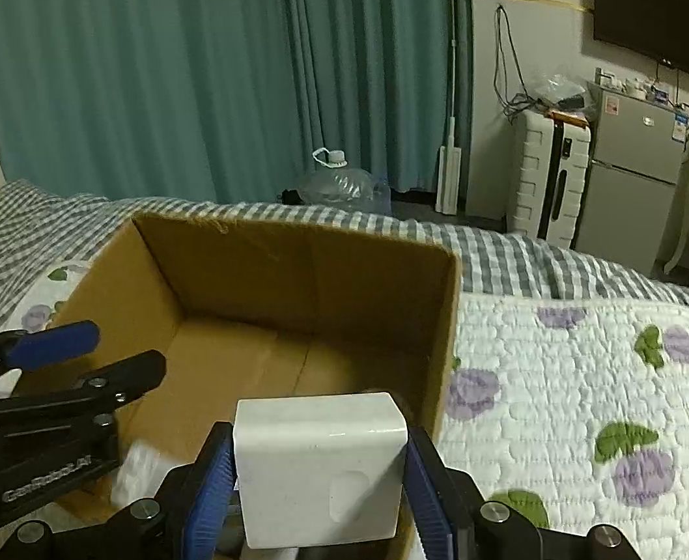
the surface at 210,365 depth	28.9 cm.
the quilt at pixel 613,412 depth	22.0 cm.
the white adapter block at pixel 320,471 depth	10.2 cm.
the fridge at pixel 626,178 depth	124.6 cm.
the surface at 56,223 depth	54.0 cm.
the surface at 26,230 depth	53.7 cm.
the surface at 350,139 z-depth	210.5 cm.
